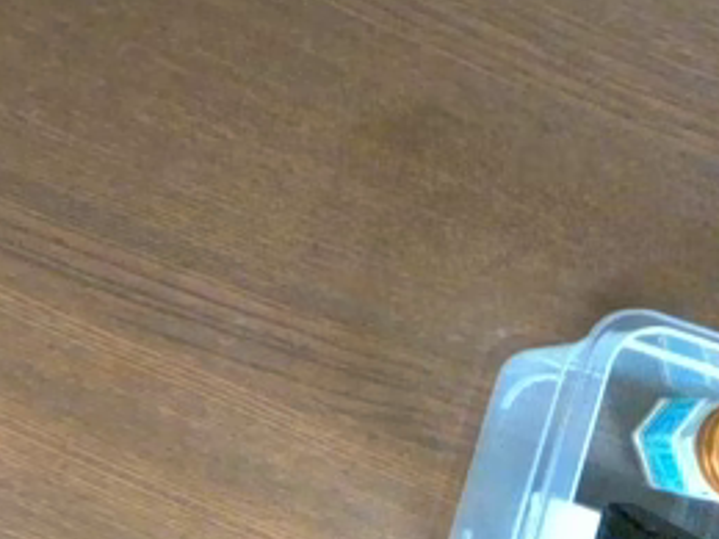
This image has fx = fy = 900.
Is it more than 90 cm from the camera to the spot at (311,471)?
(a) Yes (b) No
b

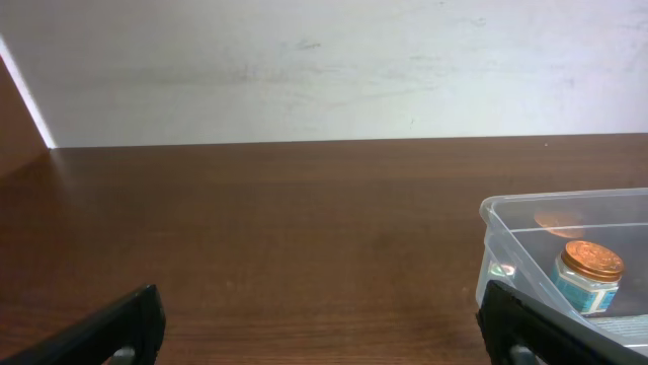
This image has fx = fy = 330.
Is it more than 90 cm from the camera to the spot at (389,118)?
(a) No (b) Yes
a

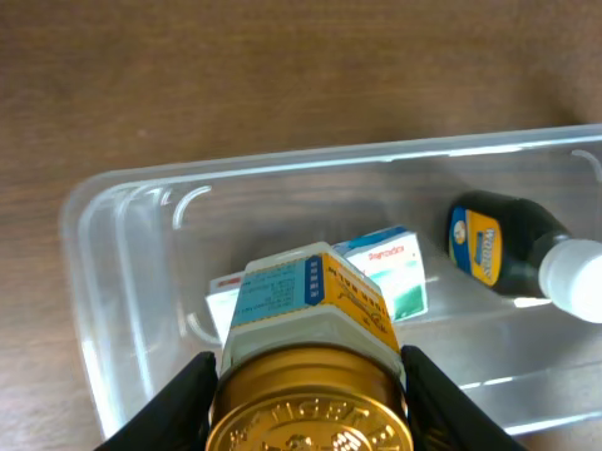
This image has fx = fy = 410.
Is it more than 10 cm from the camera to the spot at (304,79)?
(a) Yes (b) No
a

